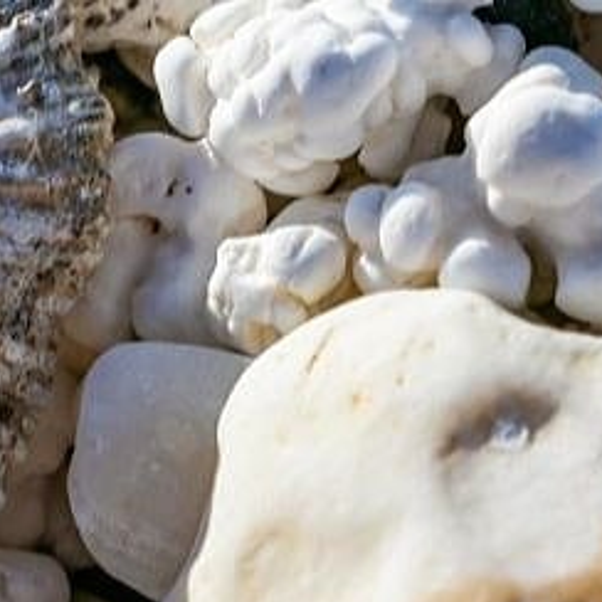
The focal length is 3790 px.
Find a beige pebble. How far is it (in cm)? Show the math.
Pixel: (146, 457)
Edge pixels: (124, 581), (169, 344)
Span in pixels = √((169 − 124)² + (581 − 344)²) = 241 px
True span ≈ 1.2 cm
Distance from the camera = focal length × true span / span in pixels = 3790 × 1.2 / 241 = 18.9 cm
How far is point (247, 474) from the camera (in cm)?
18.3
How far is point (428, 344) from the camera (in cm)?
18.0
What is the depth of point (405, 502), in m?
0.177
